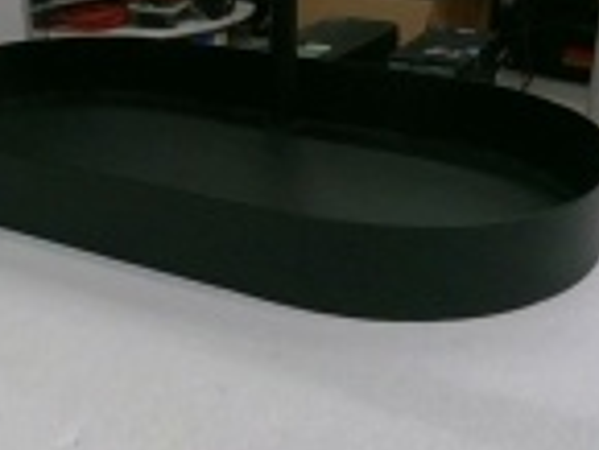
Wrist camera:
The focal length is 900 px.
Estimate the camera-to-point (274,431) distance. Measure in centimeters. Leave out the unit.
21.4
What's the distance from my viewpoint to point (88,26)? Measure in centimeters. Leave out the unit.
296.1
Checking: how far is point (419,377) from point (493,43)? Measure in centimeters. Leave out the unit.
183.6
